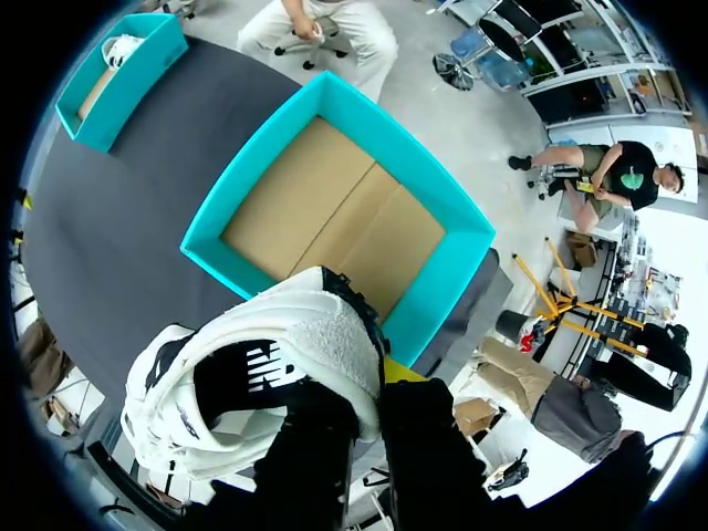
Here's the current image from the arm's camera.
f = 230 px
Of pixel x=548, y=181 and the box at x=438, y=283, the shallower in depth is the box at x=438, y=283.
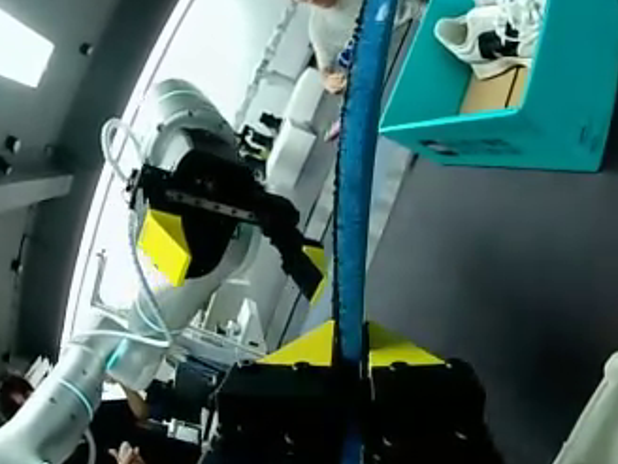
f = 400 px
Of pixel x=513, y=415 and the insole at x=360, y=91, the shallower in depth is the insole at x=360, y=91.
